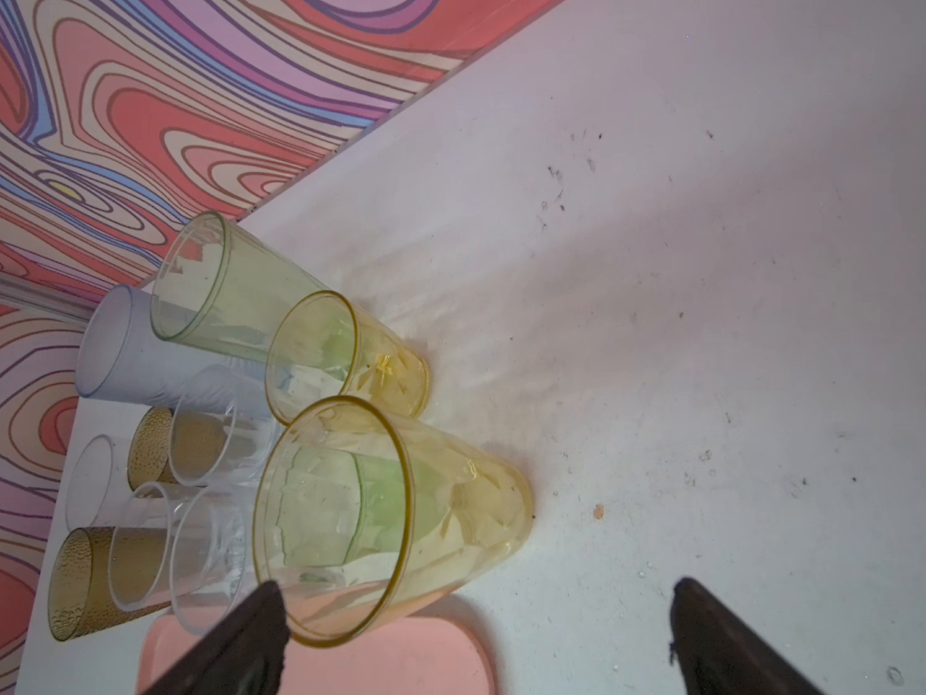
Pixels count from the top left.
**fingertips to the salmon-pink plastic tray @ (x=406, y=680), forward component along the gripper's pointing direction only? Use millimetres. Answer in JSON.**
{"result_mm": 94}

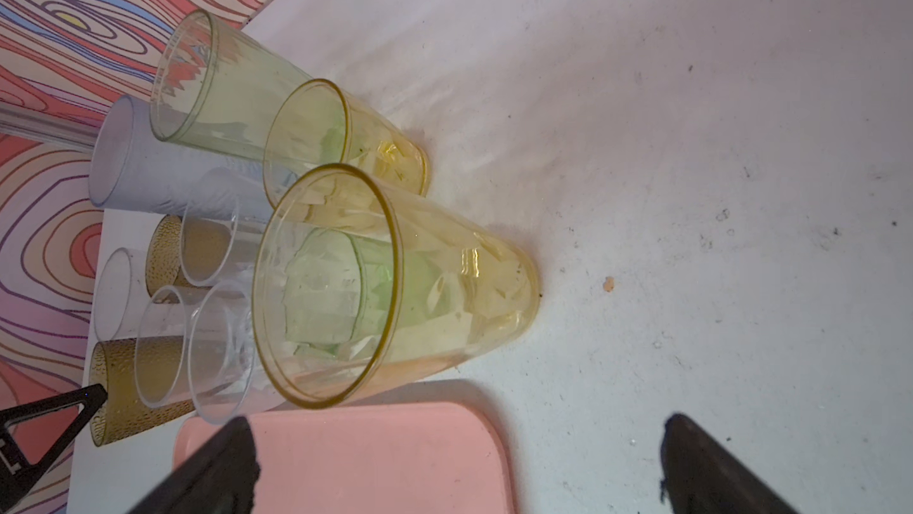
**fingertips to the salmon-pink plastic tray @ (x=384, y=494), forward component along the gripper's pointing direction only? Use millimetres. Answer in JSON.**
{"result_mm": 111}

